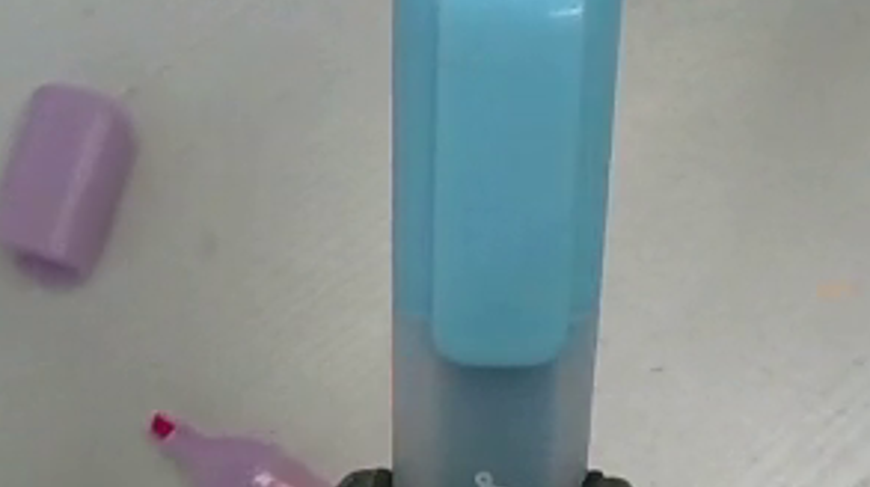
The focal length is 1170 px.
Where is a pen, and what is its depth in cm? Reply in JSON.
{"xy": [506, 22], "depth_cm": 11.3}
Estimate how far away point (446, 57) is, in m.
0.114
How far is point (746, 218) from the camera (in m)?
0.299
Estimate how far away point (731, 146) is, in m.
0.300
